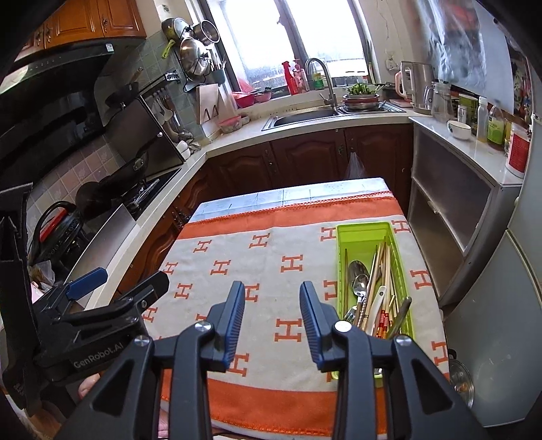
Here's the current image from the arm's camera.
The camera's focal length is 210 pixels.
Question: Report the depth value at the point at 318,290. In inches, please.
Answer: 14.5 in.

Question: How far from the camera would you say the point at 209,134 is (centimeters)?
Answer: 114.5 cm.

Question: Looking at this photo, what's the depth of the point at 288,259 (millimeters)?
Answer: 448 mm.

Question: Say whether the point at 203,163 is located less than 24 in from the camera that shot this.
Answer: No.

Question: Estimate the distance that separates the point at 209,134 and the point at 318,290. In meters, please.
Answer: 1.161 m.

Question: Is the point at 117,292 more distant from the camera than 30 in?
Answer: No.

